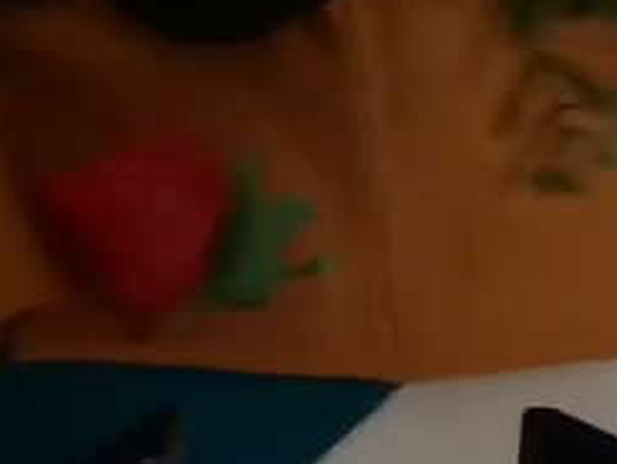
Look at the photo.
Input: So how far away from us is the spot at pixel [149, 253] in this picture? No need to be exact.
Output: 14 centimeters
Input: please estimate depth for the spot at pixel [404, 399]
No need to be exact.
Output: 20 centimeters
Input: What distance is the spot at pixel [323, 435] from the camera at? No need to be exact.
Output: 18 centimeters
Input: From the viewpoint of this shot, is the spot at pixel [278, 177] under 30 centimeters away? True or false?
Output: true
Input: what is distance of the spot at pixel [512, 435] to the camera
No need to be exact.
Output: 22 centimeters
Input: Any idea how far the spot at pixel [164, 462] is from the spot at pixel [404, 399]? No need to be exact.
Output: 12 centimeters
